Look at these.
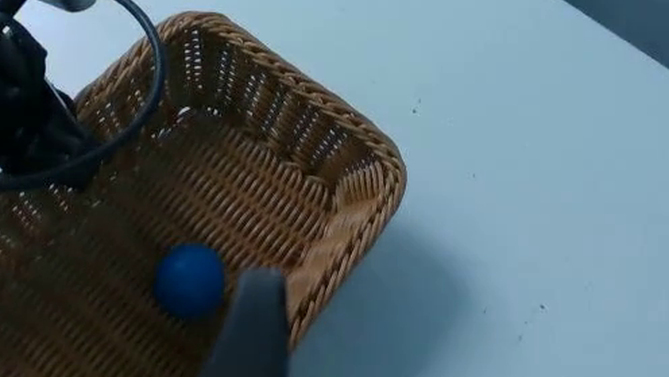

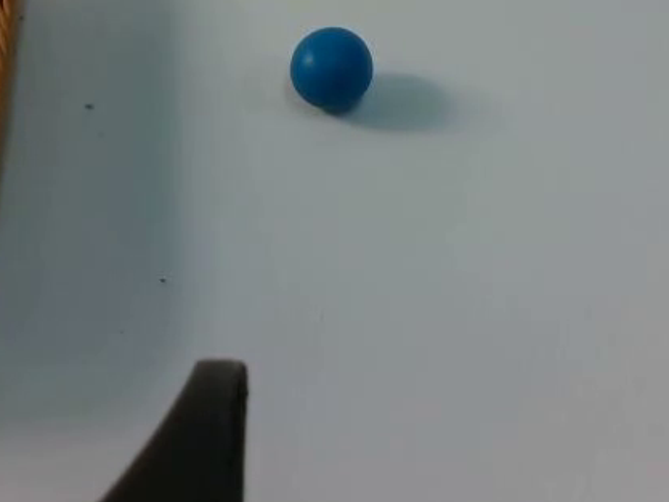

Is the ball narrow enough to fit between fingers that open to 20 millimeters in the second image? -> no
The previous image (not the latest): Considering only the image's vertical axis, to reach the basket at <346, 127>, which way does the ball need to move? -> up
